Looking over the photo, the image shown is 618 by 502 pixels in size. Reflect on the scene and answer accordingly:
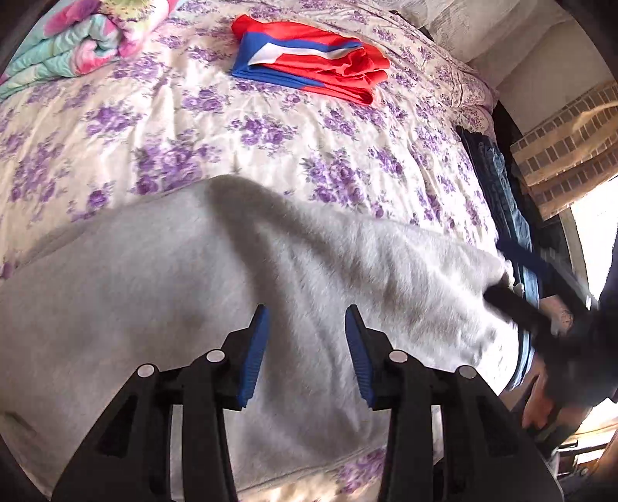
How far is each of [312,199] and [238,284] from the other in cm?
10.7

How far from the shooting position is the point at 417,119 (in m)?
0.376

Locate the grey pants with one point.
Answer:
(240,294)

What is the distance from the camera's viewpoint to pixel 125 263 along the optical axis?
12.3 centimetres

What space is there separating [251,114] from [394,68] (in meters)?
0.405

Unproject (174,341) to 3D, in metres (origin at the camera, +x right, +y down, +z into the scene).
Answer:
(-0.079, 0.053, 0.120)

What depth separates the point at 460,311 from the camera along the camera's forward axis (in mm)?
217

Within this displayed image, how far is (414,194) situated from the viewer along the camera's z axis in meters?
0.279

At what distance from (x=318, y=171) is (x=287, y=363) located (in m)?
0.176

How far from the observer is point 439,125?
431 millimetres

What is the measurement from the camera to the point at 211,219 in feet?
0.503

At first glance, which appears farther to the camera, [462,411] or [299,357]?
[299,357]

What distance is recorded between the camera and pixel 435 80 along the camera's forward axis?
0.452 metres

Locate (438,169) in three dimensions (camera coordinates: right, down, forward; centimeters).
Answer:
(22.4, -14.3, 34.3)

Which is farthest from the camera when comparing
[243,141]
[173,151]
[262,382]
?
[243,141]

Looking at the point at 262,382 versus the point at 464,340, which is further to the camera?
the point at 464,340

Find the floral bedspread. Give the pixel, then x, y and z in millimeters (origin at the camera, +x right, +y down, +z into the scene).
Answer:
[294, 155], at (-13, -96, 218)

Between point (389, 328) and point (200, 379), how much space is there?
0.547 feet

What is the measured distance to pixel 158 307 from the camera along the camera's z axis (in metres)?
0.123
